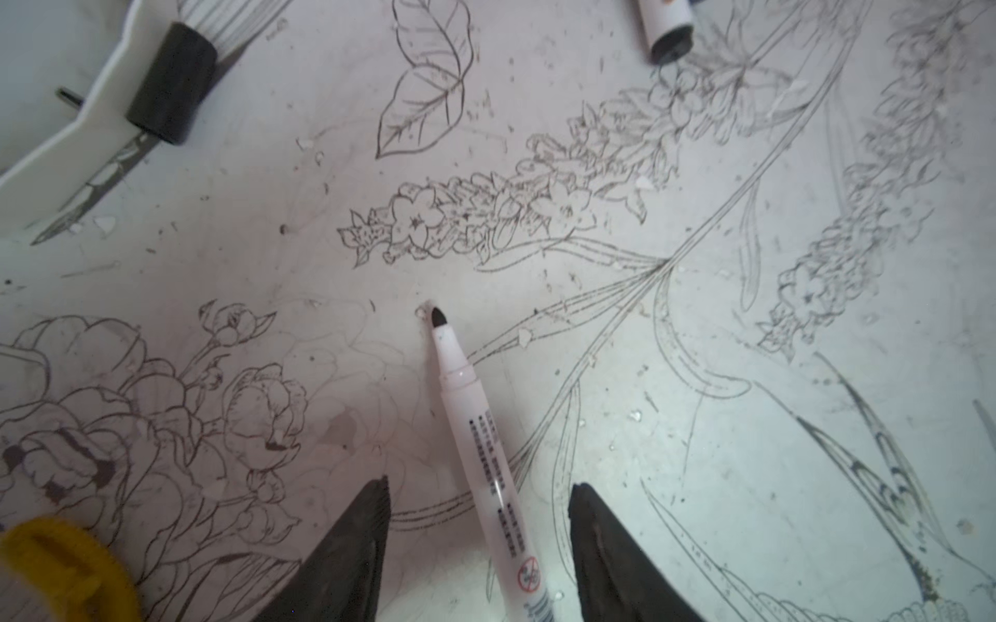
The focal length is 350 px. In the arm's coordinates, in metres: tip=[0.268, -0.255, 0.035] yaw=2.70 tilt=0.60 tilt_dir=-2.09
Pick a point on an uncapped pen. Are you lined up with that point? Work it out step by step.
Uncapped pen: pixel (473, 447)
Spot straight below the gripper: (473, 488)
Error right in the picture: about 0.000 m
Error up in the picture: about 0.011 m
Picture right, in the arm's axes = (cos(yaw), sin(yaw)) = (cos(2.70), sin(2.70)) = (-0.904, 0.427)
Picture up, in the arm's axes = (-sin(yaw), cos(yaw)) = (-0.427, -0.904)
Move = error right * picture right + error up * picture up = 0.000 * (-0.904, 0.427) + 0.011 * (-0.427, -0.904) = (-0.005, -0.010) m
Goal = tip + move = (0.268, -0.255) + (-0.005, -0.010) = (0.263, -0.265) m
Distance to move = sqrt((-0.005)^2 + (-0.010)^2) = 0.011 m
Lined up (within 0.02 m)? 0.011 < 0.02, so yes
